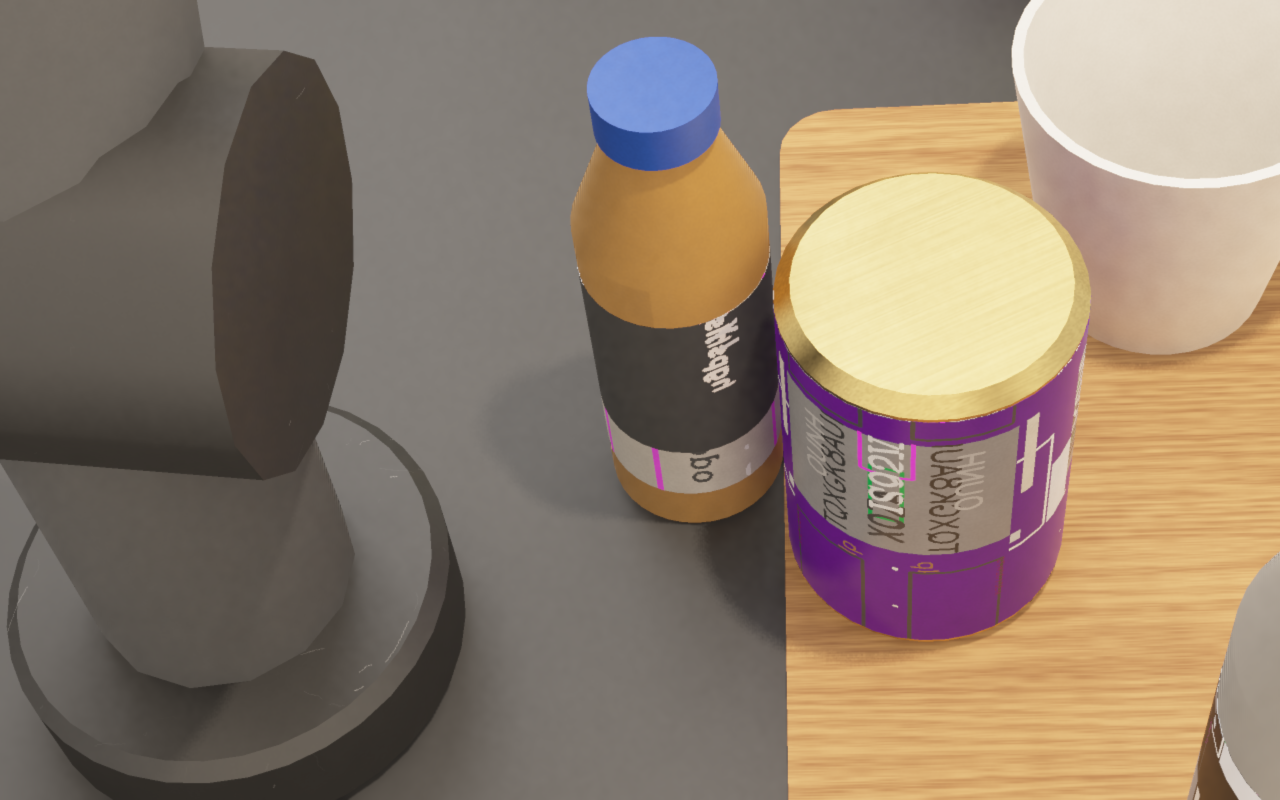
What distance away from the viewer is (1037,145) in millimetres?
569

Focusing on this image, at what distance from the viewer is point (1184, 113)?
2.065ft

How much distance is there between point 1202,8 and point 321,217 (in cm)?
27.1

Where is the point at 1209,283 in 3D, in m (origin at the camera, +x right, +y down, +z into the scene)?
(0.154, -0.032, 0.584)

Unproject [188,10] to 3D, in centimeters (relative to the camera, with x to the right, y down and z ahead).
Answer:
(-8.9, -7.7, 42.7)

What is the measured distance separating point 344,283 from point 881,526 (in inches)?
5.64

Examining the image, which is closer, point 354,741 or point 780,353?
point 780,353

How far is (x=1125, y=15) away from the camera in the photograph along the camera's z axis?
606mm

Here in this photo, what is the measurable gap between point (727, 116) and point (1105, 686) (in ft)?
0.753

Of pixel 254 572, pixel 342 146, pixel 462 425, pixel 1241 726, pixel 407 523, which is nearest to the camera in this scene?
pixel 1241 726

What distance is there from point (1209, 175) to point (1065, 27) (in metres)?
0.076

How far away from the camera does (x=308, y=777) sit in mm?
545

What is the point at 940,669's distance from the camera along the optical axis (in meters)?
0.568

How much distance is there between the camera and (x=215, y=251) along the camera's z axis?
16.10 inches

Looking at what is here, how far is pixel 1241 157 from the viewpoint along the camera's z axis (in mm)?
627

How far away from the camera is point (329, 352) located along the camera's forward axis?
483 millimetres

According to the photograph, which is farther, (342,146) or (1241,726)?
(342,146)
